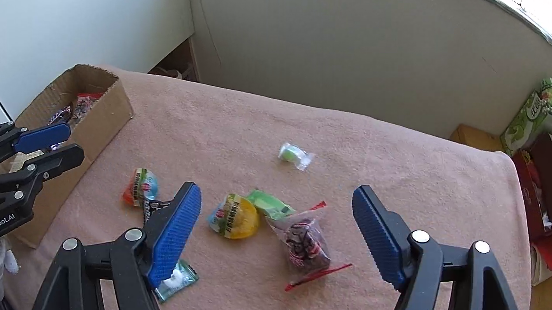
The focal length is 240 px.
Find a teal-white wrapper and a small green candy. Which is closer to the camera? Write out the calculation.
Teal-white wrapper: at (176, 281), depth ~ 16.0 cm
Small green candy: at (293, 153), depth ~ 24.5 cm
Depths: 16.0 < 24.5
Answer: teal-white wrapper
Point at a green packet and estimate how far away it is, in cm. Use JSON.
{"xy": [269, 203], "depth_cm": 20.8}
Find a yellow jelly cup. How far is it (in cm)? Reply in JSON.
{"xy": [236, 217], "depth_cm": 19.4}
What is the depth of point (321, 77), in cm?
69.0
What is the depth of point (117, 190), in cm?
21.8
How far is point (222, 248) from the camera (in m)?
0.19
